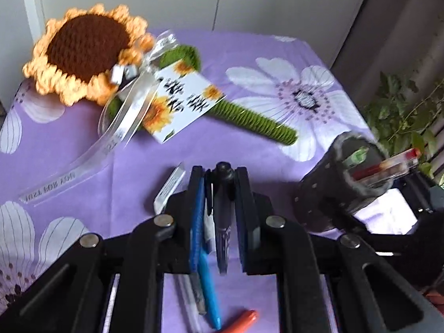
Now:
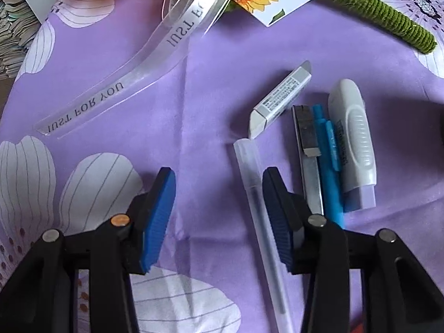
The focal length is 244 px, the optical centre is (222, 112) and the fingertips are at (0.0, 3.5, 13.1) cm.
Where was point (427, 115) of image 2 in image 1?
[279, 192]
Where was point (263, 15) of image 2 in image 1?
[160, 135]
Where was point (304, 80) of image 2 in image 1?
[180, 176]
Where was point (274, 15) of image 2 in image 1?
[167, 135]
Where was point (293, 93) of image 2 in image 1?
[175, 186]
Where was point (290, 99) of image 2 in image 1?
[173, 190]
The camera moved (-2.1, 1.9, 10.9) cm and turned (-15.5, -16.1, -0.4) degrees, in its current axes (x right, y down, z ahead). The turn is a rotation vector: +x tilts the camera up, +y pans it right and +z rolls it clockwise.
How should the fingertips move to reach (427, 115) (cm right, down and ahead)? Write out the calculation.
Match in image 1: (279, 192)
Lens distortion: too large to triangulate
Depth by eye ≈ 14.2 cm
Right of the camera ≈ 16.1 cm
Down from the camera ≈ 0.2 cm
Offset = (right, down, depth) − fingertips = (16.1, 0.2, 14.2) − (0.0, 3.5, 13.1) = (16.1, -3.3, 1.1) cm
Would the fingertips close on that exact spot? no
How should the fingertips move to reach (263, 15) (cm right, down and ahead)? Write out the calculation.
Match in image 1: (160, 135)
Lens distortion: too large to triangulate
Depth by eye ≈ 15.7 cm
Right of the camera ≈ 2.8 cm
Down from the camera ≈ -6.7 cm
Offset = (right, down, depth) − fingertips = (2.8, -6.7, 15.7) − (0.0, 3.5, 13.1) = (2.8, -10.2, 2.6) cm
Would the fingertips close on that exact spot? no
